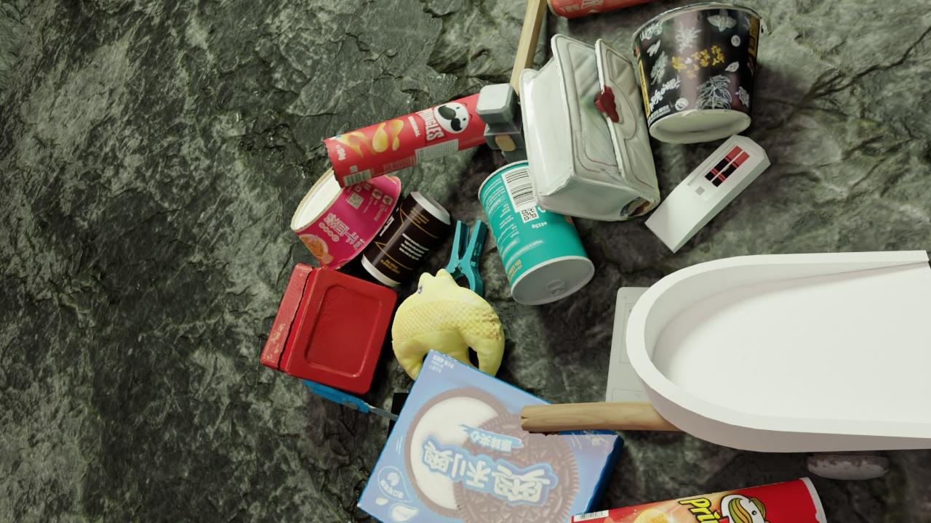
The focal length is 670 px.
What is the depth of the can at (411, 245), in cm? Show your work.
Edge pixels: (437, 202), (372, 277)
Actual size across the line of sight ~ 13.9 cm
Size in pixels = sqrt((437 - 372)**2 + (277 - 202)**2) = 99 px
Depth = focal length * actual size / size in pixels = 670 * 13.9 / 99 = 94.1 cm
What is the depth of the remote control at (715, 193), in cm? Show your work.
Edge pixels: (657, 237), (758, 144)
Actual size across the line of sight ~ 15.1 cm
Size in pixels = sqrt((758 - 657)**2 + (237 - 144)**2) = 137 px
Depth = focal length * actual size / size in pixels = 670 * 15.1 / 137 = 73.8 cm
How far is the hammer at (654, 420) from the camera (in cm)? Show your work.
Edge pixels: (524, 406), (889, 464)
Actual size across the line of sight ~ 35.0 cm
Size in pixels = sqrt((889 - 524)**2 + (464 - 406)**2) = 370 px
Depth = focal length * actual size / size in pixels = 670 * 35.0 / 370 = 63.4 cm
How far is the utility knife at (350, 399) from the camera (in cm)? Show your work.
Edge pixels: (303, 383), (397, 418)
Actual size across the line of sight ~ 14.1 cm
Size in pixels = sqrt((397 - 303)**2 + (418 - 383)**2) = 100 px
Depth = focal length * actual size / size in pixels = 670 * 14.1 / 100 = 94.5 cm
